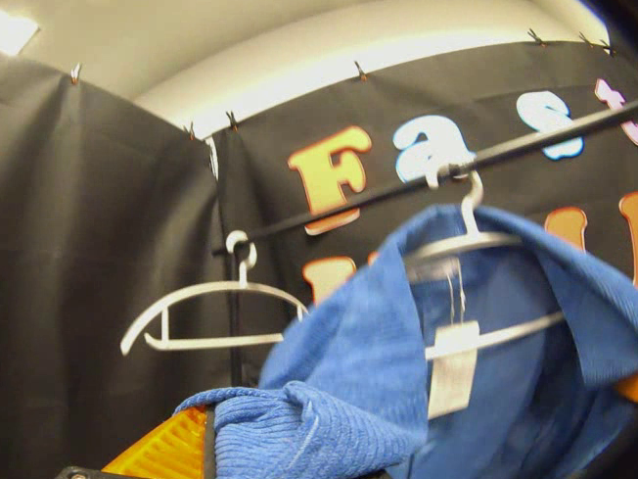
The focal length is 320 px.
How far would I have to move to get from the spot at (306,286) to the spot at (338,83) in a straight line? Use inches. 31.5 in
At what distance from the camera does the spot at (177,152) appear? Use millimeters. 1027 mm
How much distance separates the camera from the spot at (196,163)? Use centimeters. 112.0 cm
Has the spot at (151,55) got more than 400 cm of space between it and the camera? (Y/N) N
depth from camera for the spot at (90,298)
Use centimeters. 56.9 cm
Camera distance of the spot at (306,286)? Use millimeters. 876 mm
